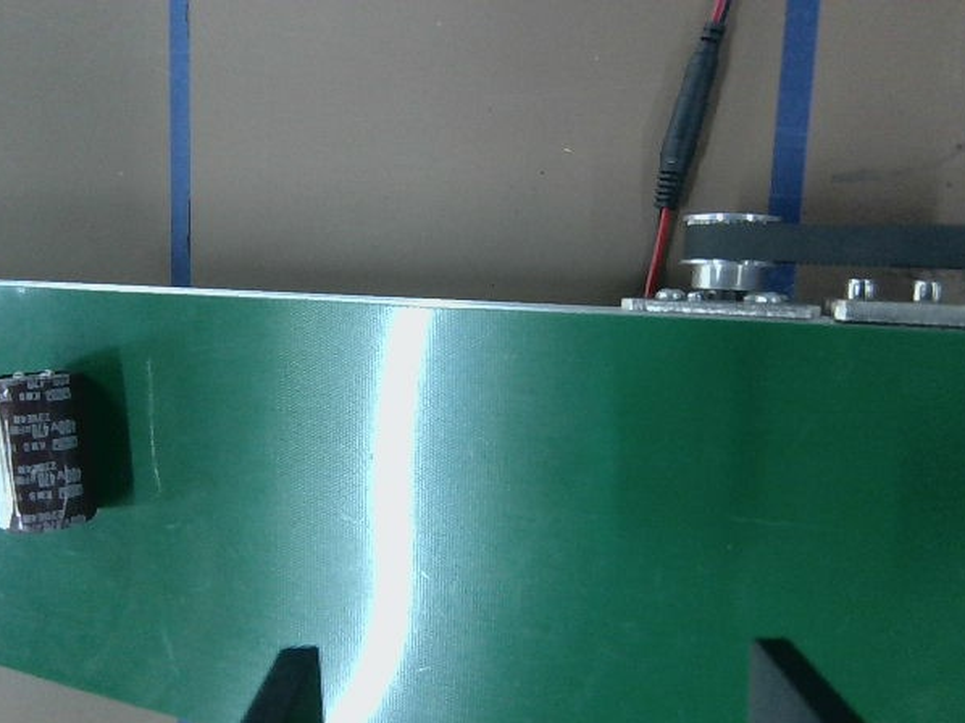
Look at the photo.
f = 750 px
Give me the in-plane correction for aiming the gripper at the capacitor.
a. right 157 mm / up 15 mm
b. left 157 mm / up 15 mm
b
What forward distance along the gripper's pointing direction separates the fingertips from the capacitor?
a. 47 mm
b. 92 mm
b
